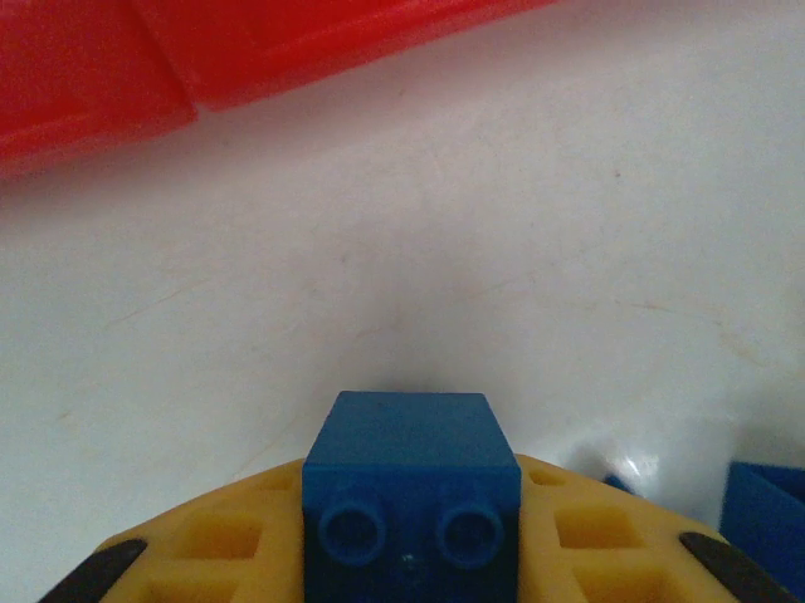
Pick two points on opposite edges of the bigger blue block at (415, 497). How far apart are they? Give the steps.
Actual size ≈ 3.1 cm
Endpoints: (303, 497), (520, 497)
Size in the image = 520 − 303 = 217 px
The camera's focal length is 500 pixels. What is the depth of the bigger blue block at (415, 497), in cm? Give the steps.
Distance = focal length × actual size ÷ size in the image = 500 × 3.1 ÷ 217 = 7.1 cm
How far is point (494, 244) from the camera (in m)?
0.120
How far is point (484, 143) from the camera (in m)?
0.118
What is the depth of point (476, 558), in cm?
6.5
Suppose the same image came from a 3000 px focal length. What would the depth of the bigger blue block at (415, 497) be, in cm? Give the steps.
Distance = focal length × actual size ÷ size in the image = 3000 × 3.1 ÷ 217 = 42.9 cm
